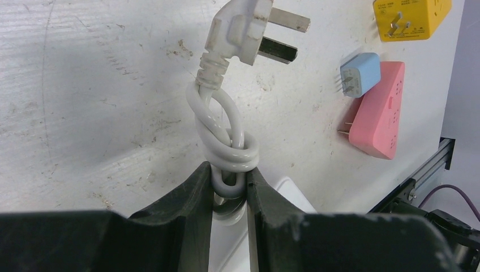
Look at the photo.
Would taping a card over the right half of the image leave the plug at pixel (360, 70) mostly uncovered?
(A) yes (B) no
-> (B)
To drag a selection box from the center of the pink adapter at pixel (372, 133) to the center of the plug at pixel (360, 70) in top-origin pixel coordinates, would the y displacement be negative or positive?
(A) negative (B) positive
-> (A)
If I add a logo on one half, which half keeps it off the pink adapter at pixel (372, 133), right or left?
(A) right (B) left
-> (B)
